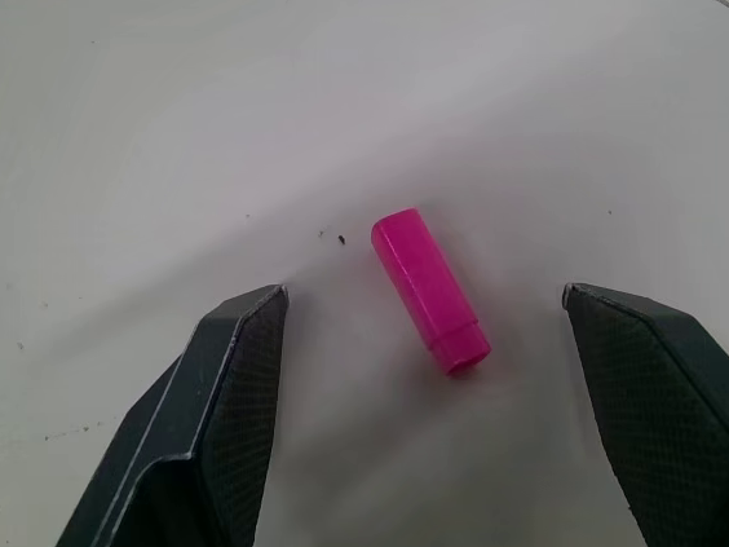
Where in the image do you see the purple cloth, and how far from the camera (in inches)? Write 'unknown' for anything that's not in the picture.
unknown
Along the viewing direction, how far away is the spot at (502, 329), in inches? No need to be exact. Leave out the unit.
4
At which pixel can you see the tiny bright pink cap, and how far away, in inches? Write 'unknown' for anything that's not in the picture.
(429, 290), 4 inches
